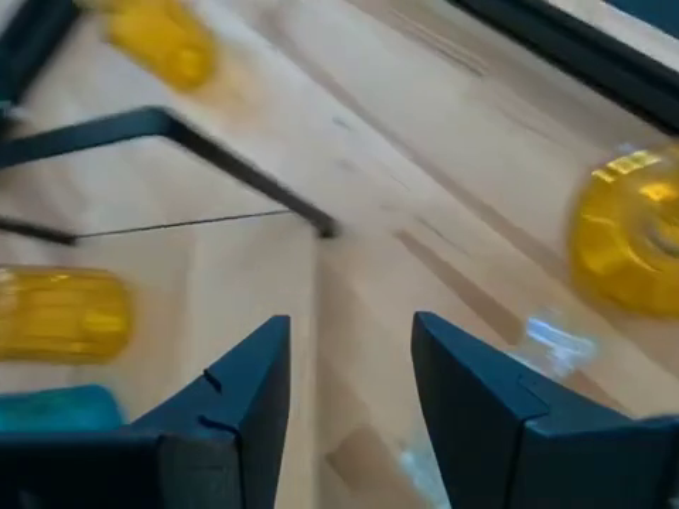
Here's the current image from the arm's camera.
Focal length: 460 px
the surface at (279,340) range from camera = 87 mm
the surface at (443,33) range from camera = 313 mm
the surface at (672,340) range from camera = 246 mm
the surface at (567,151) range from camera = 276 mm
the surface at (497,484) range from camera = 68 mm
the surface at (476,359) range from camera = 80 mm
